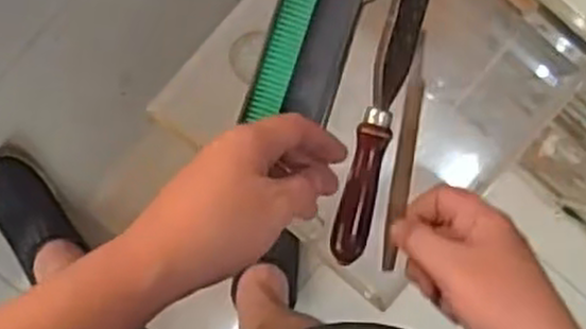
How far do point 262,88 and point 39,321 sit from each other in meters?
0.268

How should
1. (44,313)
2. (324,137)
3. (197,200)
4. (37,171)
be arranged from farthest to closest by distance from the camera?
(37,171) → (324,137) → (197,200) → (44,313)

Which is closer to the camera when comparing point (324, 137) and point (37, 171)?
point (324, 137)

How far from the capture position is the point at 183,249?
46.9 cm

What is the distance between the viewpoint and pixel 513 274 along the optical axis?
503 mm

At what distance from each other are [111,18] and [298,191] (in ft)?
3.196

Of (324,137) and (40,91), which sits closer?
(324,137)

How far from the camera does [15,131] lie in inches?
55.05

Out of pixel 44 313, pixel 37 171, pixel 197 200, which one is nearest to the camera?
pixel 44 313

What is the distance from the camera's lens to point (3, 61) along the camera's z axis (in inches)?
55.18

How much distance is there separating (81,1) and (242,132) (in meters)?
0.985

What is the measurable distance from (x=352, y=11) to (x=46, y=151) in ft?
2.894

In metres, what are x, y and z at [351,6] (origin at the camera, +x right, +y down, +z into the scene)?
(0.046, -0.122, 0.635)

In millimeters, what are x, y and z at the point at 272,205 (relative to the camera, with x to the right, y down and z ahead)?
(-12, 24, 493)

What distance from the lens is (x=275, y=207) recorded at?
0.494m

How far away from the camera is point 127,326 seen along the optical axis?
0.451 m

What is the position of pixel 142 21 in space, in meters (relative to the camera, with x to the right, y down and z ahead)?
(-0.248, -0.238, 1.396)

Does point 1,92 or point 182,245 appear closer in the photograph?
point 182,245

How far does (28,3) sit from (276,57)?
0.899 m

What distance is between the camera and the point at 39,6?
140.6 cm

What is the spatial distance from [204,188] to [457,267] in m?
0.162

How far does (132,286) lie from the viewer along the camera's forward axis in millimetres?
453

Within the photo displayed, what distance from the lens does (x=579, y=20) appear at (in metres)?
0.542
